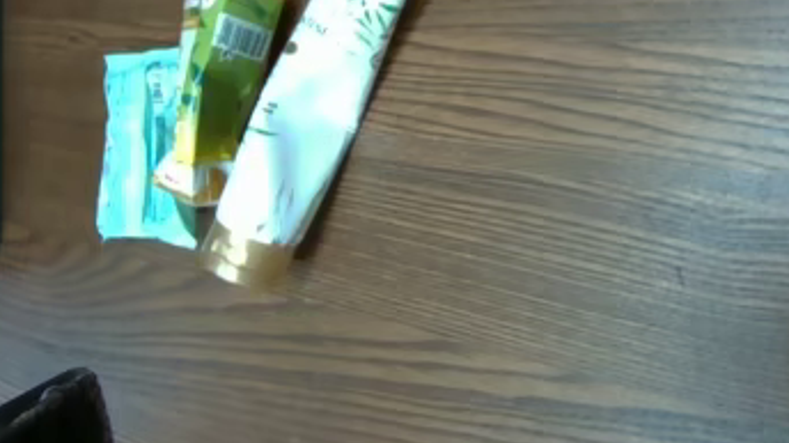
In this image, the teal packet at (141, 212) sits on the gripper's left.
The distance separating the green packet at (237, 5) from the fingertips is 14 inches.
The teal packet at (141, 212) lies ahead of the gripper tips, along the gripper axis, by 13 inches.
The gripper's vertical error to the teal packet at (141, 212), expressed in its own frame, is 6 inches down.
